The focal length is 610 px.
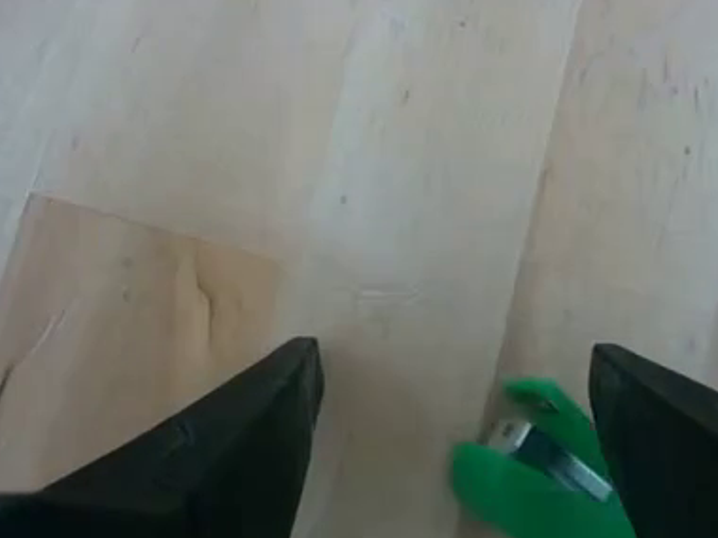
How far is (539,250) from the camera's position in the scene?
0.119m

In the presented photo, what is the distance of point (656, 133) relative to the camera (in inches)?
4.93

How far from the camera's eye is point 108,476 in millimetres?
65

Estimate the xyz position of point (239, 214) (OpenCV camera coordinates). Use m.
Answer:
(-0.021, -0.010, 0.111)

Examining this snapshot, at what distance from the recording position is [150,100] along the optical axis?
0.359 feet

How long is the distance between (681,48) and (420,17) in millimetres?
59

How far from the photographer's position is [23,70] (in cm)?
10.6

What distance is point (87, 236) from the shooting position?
10.7cm

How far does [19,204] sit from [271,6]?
56mm

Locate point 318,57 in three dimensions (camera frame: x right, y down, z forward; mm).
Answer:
(-7, -39, 114)

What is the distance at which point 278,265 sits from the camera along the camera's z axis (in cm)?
11.1

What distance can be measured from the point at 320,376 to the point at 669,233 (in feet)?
0.256

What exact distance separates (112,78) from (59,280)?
3.6 cm

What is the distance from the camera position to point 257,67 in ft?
0.369

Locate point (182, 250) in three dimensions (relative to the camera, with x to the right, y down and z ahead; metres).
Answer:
(-0.031, -0.003, 0.109)

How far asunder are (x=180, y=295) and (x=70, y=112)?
1.43 inches

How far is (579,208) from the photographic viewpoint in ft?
0.398
